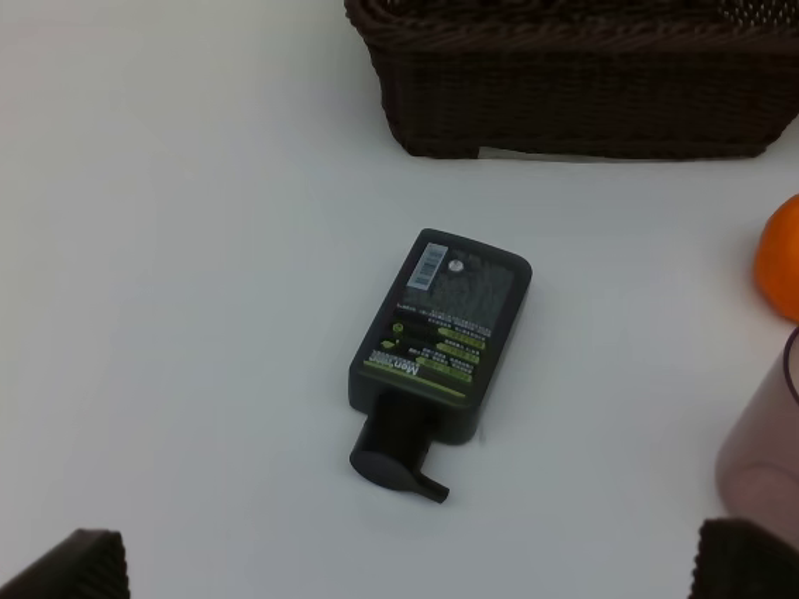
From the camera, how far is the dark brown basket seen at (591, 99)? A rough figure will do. roughly 49 cm
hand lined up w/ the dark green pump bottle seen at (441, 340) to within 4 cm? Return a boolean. false
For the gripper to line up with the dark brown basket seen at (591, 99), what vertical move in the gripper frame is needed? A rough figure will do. 1 cm up
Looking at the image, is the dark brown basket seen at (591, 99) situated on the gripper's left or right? right
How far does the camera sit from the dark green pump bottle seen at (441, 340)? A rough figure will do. roughly 42 cm
